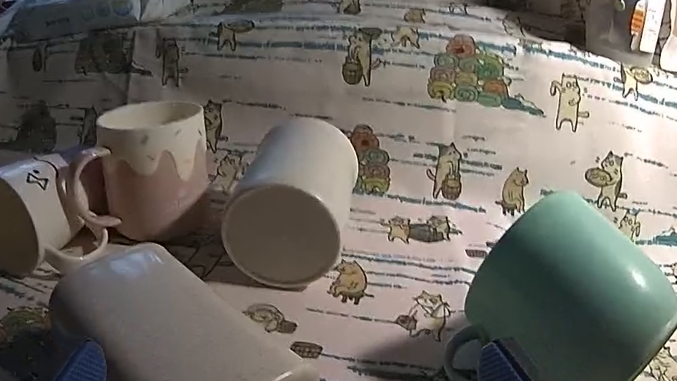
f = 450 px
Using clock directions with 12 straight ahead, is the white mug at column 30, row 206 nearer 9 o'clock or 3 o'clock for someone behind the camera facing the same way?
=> 9 o'clock
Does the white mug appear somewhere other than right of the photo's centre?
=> yes
